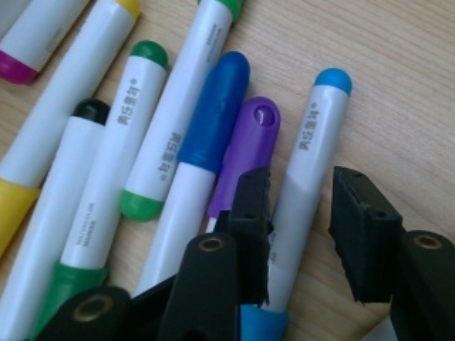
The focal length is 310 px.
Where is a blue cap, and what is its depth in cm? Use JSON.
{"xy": [226, 81], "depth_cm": 11.5}
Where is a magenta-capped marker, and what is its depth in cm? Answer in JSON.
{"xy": [248, 155], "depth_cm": 10.9}
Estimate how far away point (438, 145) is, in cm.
12.0
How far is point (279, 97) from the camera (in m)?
0.127
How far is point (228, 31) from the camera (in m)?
0.127
